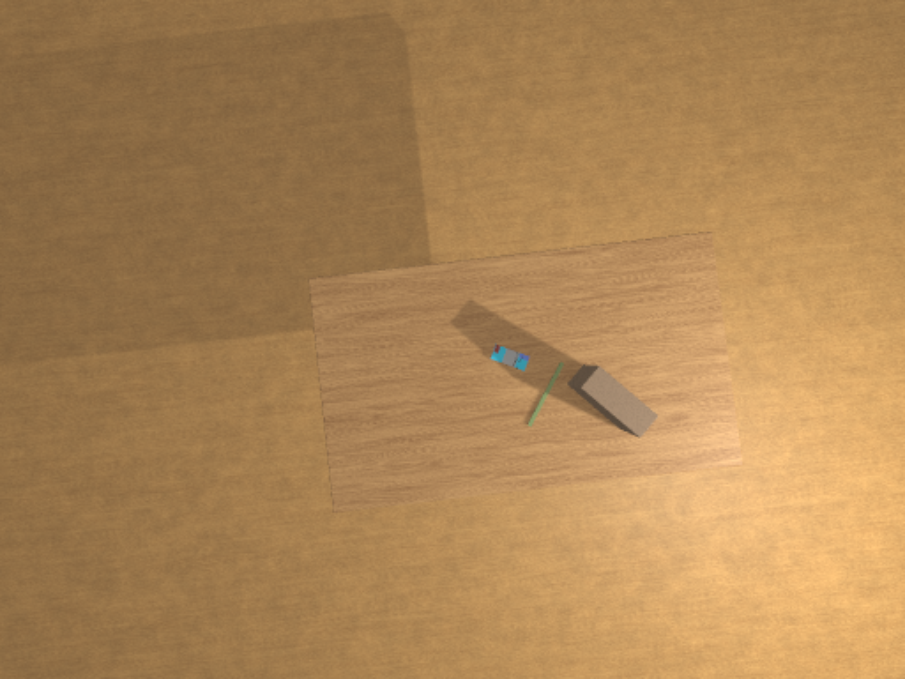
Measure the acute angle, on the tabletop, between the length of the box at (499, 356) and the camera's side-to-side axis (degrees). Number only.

20

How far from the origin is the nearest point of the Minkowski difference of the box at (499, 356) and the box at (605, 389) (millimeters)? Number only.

95

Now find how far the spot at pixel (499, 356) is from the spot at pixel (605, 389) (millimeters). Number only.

227

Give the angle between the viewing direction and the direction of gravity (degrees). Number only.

2

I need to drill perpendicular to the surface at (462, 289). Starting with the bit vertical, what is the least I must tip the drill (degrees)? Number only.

0

